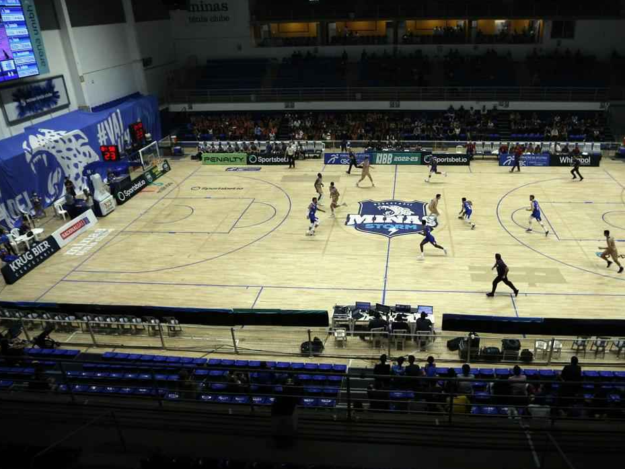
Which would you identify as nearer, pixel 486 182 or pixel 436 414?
pixel 436 414

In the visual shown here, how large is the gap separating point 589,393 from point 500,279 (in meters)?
5.26

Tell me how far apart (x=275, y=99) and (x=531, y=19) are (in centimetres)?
1911

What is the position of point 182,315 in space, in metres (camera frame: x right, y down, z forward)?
(-3.38, 2.14, 13.74)

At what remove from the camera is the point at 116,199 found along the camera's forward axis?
2427 centimetres

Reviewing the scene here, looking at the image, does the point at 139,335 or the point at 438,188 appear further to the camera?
the point at 438,188

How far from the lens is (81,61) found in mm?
27891

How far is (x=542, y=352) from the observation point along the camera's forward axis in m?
12.0

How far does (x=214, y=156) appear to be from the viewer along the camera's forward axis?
30.2m

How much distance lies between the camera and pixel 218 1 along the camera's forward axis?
1483 inches

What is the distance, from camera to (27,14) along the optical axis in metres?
23.8

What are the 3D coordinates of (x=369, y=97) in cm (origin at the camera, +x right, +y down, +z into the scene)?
(398, -937, 3394)

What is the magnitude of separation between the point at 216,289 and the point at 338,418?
418 inches

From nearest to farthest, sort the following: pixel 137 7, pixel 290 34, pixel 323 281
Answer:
1. pixel 323 281
2. pixel 137 7
3. pixel 290 34

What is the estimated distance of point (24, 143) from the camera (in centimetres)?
2389

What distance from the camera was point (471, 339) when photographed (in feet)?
38.7

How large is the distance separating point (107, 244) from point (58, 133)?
8.75 metres

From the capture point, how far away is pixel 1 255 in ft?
65.3

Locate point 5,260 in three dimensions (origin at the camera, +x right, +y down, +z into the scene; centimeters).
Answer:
(-1114, 94, 1974)

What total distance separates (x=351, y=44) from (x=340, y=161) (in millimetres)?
14218

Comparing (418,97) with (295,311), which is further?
(418,97)

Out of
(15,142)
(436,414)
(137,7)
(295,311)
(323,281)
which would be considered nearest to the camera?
(436,414)

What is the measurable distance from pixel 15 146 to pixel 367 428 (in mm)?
22848
